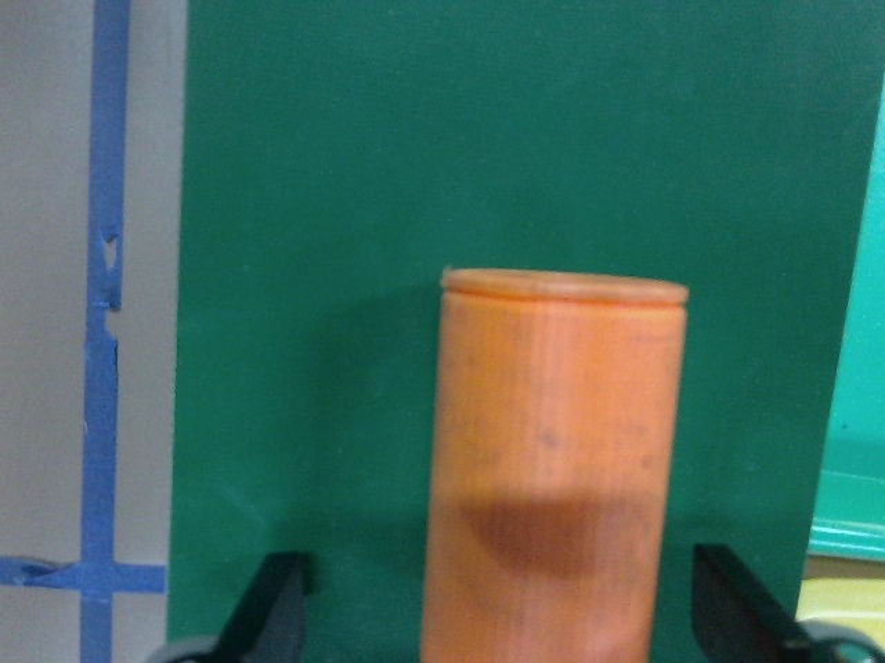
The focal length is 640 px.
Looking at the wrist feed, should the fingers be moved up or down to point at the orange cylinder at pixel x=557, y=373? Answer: Head up to aim at the orange cylinder at pixel x=557, y=373.
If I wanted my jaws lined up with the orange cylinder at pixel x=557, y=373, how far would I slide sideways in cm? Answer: Estimate: 0.9 cm to the right.
